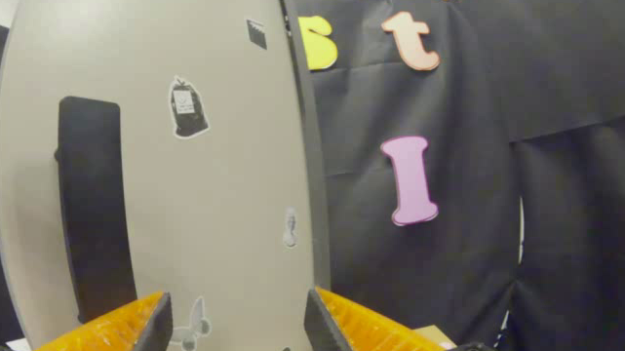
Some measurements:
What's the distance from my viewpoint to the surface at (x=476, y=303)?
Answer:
90.6 cm.
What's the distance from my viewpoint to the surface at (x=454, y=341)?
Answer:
89.7 cm.
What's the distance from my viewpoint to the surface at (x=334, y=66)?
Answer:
101.3 cm.
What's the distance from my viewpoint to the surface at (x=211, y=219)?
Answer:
24.1 cm.
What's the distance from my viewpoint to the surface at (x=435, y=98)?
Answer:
99.5 cm.
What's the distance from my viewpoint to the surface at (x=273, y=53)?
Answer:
38.0 cm.
